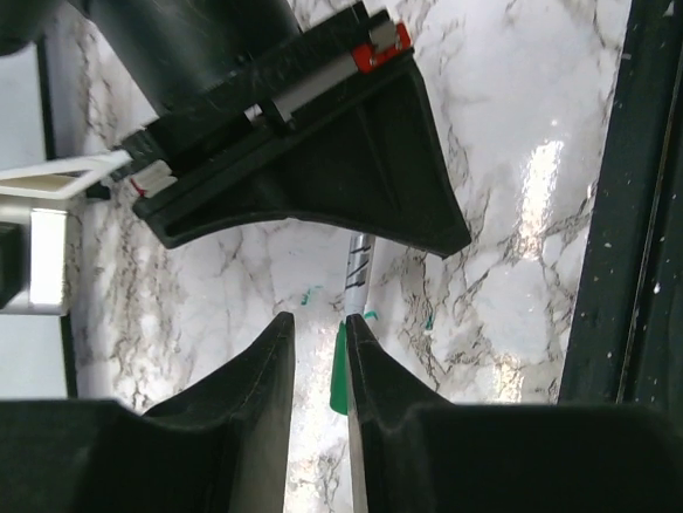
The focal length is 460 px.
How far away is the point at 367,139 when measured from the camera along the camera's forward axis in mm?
161

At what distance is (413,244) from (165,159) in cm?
10.1

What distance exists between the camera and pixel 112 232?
11.02 inches

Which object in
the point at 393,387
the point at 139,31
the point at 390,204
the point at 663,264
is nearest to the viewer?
the point at 393,387

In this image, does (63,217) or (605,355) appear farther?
(605,355)

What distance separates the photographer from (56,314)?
14.4cm

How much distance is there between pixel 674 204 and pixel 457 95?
0.419ft

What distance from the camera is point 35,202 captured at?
135 mm

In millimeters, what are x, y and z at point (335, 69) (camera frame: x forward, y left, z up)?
(139, 2, 56)

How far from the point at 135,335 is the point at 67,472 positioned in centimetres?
26.3

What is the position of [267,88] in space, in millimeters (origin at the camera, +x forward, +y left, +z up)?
(130, 21, 47)

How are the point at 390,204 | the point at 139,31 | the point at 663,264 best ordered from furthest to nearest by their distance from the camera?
the point at 663,264, the point at 390,204, the point at 139,31

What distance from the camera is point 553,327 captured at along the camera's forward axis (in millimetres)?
242

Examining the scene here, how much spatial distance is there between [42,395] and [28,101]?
0.535ft

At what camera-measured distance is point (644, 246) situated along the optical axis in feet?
0.794

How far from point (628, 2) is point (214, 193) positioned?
9.89 inches

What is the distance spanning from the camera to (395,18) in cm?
26.5

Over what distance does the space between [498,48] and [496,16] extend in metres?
0.018

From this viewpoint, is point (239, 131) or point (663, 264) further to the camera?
point (663, 264)

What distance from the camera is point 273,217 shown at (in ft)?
0.498

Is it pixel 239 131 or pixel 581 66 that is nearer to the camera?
pixel 239 131

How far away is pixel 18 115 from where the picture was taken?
0.827 feet

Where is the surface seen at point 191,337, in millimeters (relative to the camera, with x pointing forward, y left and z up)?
(269, 89, -48)
